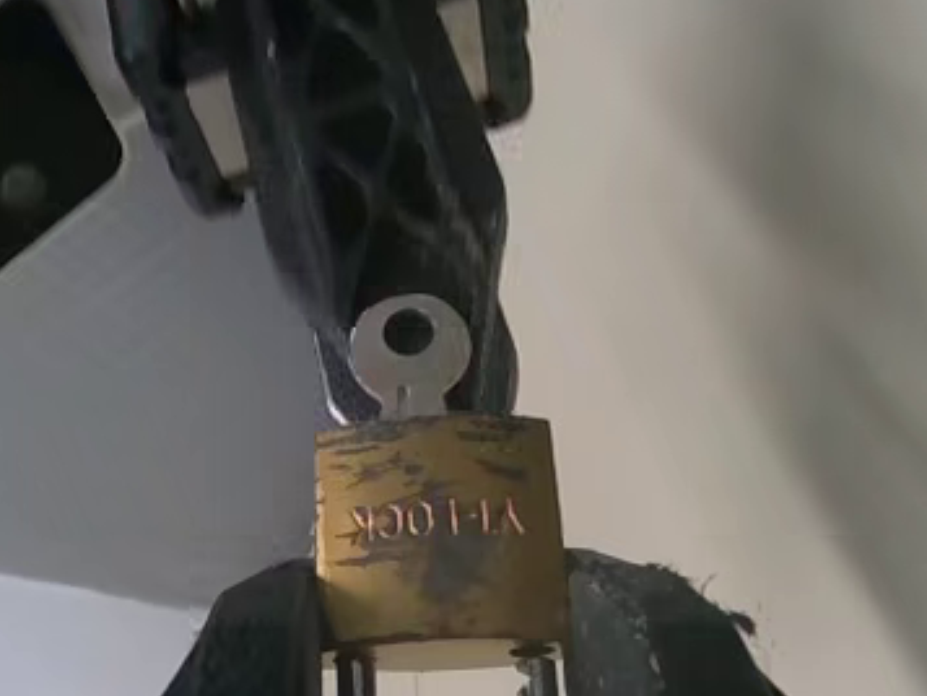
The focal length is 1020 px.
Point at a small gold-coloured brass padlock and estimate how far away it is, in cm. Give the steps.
Location: (434, 525)
Endpoints: (318, 532), (559, 532)
Apparent size = 559 - 318 = 241 px
Physical size: about 2.3 cm
Depth = focal length * physical size / apparent size = 1020 * 2.3 / 241 = 9.7 cm
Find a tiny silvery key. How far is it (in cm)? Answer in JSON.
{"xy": [414, 359], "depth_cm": 11.5}
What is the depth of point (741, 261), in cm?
25.9
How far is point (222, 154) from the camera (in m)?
0.16
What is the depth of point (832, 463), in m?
0.21
